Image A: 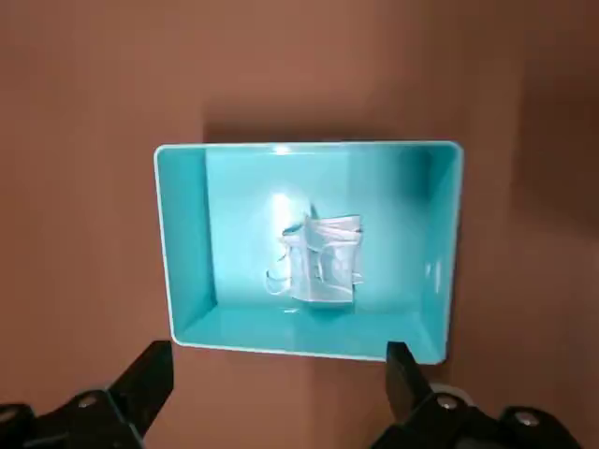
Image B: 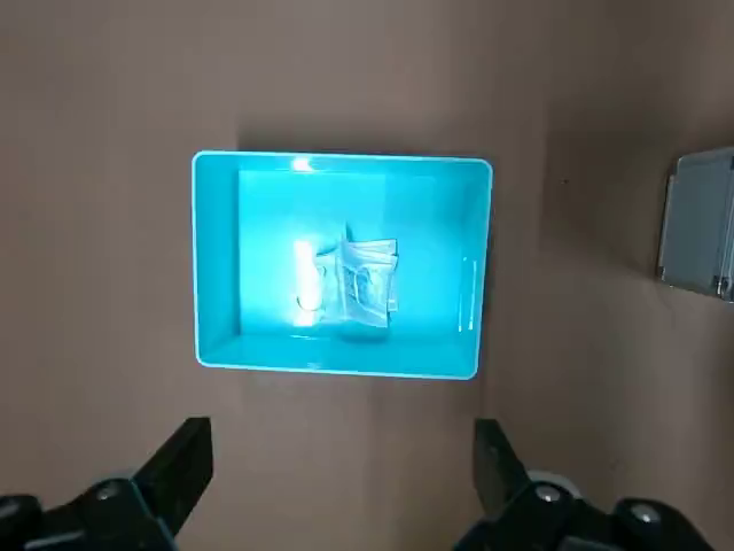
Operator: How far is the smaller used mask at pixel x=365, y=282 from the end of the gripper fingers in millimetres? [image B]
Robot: about 425 millimetres
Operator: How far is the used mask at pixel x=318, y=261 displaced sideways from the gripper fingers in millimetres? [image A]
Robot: 26 millimetres right
